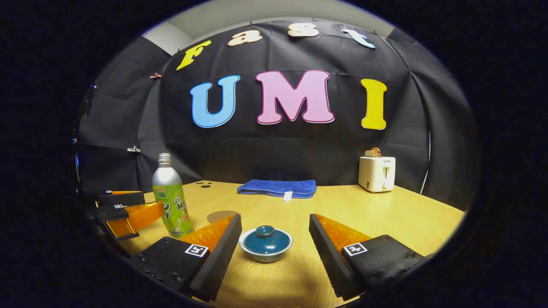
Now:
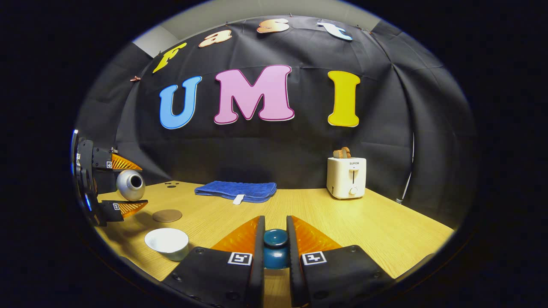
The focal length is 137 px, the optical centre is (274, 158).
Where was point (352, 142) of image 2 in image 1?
[379, 143]
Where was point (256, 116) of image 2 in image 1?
[299, 117]
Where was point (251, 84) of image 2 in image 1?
[294, 86]
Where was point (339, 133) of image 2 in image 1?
[370, 135]
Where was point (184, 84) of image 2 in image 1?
[220, 82]
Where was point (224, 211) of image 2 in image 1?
[280, 208]
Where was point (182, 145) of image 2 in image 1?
[218, 144]
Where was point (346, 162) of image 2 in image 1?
[380, 160]
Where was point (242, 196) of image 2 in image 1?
[290, 192]
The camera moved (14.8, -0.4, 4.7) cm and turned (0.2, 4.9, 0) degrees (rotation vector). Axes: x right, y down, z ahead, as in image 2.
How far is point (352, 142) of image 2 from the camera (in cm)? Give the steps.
In image 1: (379, 143)
Lens distortion: too large to triangulate
Depth by eye ≈ 58.2 cm
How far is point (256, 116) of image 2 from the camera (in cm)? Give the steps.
In image 1: (299, 117)
Lens distortion: too large to triangulate
Depth by eye ≈ 59.5 cm
